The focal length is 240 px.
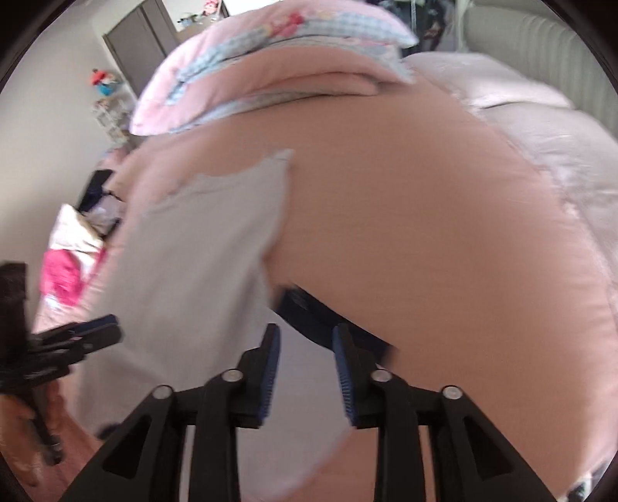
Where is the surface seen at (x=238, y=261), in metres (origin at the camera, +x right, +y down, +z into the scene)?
(-0.079, -0.008, 0.262)

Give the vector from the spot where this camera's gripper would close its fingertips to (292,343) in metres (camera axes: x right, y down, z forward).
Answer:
(-0.015, 0.025, 0.062)

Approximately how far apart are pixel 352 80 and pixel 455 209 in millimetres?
452

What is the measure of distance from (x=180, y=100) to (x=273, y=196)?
606mm

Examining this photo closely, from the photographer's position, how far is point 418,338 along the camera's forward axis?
165 mm

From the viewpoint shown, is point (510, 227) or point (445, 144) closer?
point (510, 227)

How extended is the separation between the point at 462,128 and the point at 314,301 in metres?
0.39

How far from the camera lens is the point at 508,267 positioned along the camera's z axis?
6.51 inches

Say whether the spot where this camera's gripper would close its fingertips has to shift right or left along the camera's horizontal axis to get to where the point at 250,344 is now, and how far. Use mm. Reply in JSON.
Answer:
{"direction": "left", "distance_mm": 53}

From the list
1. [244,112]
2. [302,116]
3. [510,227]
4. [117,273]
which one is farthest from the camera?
[244,112]

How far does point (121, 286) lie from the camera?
32.2cm

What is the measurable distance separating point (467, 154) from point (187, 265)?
1.384 feet

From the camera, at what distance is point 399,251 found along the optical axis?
8.33 inches

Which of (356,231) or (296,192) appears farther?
(296,192)

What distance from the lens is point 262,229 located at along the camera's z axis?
11.00 inches

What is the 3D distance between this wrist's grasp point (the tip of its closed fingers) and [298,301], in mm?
83

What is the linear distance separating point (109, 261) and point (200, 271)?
0.33 meters

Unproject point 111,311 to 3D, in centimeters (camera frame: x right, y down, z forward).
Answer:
(-33.3, 7.2, 29.7)

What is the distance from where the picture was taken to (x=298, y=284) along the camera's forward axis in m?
0.22

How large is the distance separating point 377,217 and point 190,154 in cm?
56.3

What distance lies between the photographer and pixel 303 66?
41.6 cm

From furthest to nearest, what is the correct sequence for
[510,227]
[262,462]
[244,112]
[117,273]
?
1. [244,112]
2. [117,273]
3. [510,227]
4. [262,462]

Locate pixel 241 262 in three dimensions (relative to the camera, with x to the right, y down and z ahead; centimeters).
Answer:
(-7.5, -0.8, 26.0)

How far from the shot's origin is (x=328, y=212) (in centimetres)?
26.4

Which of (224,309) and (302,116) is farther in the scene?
(302,116)

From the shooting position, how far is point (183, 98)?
0.53 metres

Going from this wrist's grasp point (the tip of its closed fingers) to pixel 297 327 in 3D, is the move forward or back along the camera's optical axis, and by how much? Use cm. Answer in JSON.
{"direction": "forward", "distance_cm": 6.8}
